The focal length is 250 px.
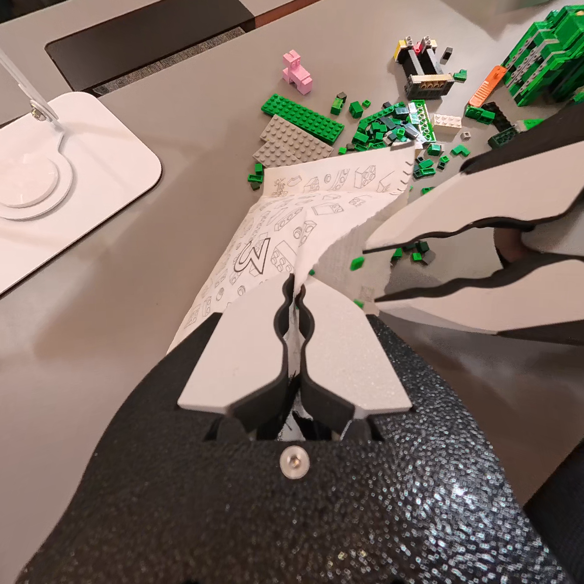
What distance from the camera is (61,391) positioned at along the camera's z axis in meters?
0.206

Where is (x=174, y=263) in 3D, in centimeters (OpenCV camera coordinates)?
(-11.5, -2.8, 24.1)

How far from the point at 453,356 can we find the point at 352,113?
0.295 meters

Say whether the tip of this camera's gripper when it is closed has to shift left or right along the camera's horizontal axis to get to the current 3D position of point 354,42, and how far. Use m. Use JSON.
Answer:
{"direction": "right", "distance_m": 0.084}

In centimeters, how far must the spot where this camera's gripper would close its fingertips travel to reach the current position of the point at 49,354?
23.2

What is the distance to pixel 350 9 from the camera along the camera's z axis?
0.349 meters

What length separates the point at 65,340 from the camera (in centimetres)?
21.7

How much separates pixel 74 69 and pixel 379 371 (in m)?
0.471

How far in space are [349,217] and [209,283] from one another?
12.3 centimetres

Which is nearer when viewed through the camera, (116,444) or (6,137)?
(116,444)

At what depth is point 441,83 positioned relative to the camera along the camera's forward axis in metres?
0.298

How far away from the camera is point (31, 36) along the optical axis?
12.18 inches

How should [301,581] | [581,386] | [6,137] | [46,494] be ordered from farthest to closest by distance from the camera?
[6,137] → [581,386] → [46,494] → [301,581]

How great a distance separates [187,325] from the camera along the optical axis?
0.640 ft

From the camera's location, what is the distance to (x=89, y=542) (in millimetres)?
40

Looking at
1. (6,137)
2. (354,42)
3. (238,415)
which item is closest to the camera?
(238,415)

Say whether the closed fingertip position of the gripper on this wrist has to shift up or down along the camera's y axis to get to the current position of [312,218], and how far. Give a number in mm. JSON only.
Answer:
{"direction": "up", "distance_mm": 32}

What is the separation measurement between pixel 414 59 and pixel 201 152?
28.7cm

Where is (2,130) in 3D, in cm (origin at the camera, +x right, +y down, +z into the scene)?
(-31.4, -17.5, 26.5)

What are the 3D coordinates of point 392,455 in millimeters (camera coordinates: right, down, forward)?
(21, 34, 51)

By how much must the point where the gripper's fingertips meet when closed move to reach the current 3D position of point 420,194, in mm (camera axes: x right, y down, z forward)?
(143, -99, 130)

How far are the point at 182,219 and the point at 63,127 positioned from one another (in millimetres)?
175

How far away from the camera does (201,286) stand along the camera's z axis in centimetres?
23.6

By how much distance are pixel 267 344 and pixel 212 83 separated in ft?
1.198

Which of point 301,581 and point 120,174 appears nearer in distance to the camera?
point 301,581

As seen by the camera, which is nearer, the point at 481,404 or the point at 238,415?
the point at 238,415

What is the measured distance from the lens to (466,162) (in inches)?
5.29
